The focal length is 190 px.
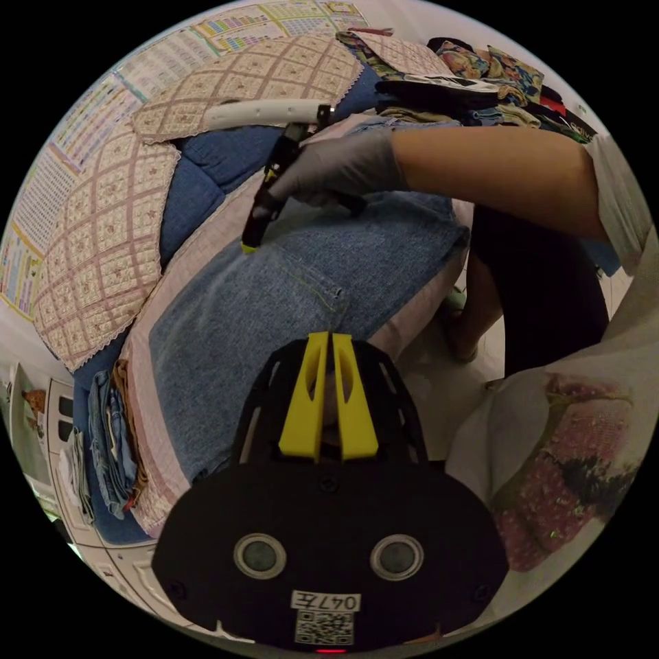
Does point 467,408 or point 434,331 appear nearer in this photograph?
point 467,408

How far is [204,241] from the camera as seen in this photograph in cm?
66.2

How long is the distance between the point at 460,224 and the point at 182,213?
3.752 ft

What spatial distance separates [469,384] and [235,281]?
1236mm

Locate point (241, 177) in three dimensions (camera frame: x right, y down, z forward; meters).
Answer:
(-0.497, -0.871, 0.783)

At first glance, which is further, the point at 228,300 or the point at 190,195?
the point at 190,195

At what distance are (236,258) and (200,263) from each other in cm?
31.6

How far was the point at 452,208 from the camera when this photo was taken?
350mm

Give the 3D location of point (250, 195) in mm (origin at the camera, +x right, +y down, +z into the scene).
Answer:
(-359, -619, 678)

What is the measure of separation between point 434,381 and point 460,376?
6.50 inches

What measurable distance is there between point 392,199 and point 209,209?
95.7cm

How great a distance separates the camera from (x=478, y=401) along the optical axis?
894 millimetres

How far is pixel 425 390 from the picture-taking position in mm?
1028

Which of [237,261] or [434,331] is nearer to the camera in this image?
[237,261]

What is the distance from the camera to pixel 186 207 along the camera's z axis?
0.675 m

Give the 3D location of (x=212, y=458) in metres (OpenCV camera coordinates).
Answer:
(-0.198, 0.203, 0.246)

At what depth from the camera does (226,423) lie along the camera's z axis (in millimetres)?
272

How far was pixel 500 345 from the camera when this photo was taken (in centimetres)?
93.3

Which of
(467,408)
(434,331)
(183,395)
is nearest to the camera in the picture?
(183,395)

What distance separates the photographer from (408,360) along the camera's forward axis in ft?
3.668

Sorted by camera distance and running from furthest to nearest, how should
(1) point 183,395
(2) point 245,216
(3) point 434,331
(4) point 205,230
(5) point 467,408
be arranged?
(3) point 434,331, (5) point 467,408, (4) point 205,230, (2) point 245,216, (1) point 183,395

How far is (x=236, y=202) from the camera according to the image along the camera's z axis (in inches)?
27.61

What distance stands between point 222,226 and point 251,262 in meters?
0.464
